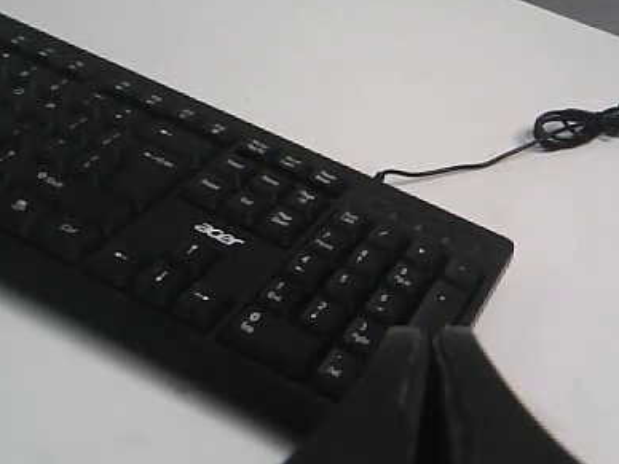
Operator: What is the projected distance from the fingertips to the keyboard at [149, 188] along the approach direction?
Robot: 22.9 cm
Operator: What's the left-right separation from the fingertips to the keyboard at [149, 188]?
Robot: Left by 11.8 cm
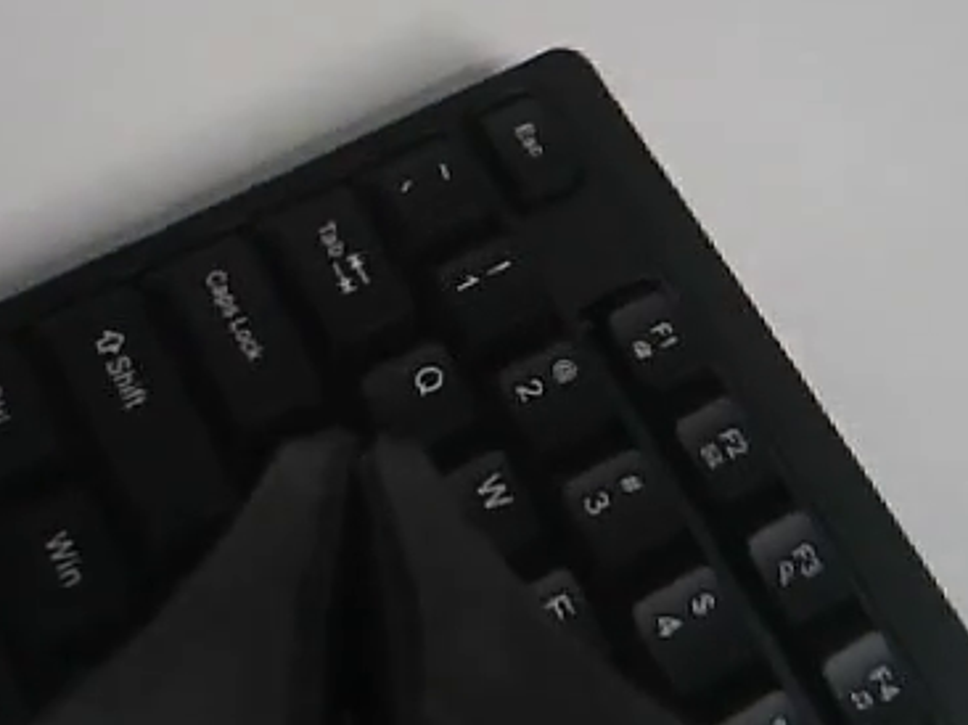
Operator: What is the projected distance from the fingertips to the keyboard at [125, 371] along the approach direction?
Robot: 7.6 cm
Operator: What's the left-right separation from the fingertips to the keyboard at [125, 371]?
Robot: Left by 3.2 cm
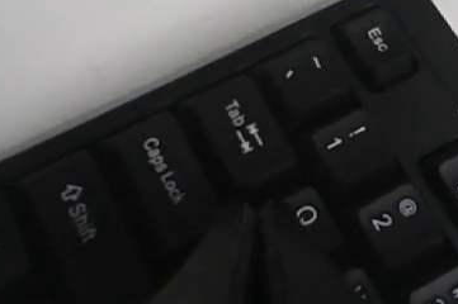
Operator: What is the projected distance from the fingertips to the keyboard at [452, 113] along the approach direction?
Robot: 3.1 cm
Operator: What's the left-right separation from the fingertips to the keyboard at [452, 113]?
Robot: Right by 4.5 cm
